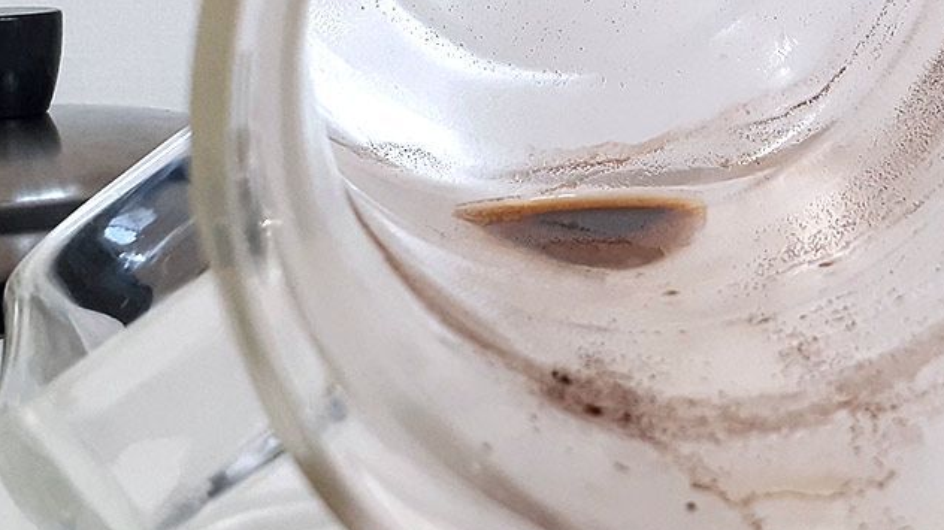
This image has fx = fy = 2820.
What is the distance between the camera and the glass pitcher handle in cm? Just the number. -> 31.9
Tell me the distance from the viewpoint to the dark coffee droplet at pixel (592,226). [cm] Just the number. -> 36.0
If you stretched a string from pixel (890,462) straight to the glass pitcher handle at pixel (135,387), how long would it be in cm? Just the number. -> 8.7
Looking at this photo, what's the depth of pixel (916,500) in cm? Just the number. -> 29.1
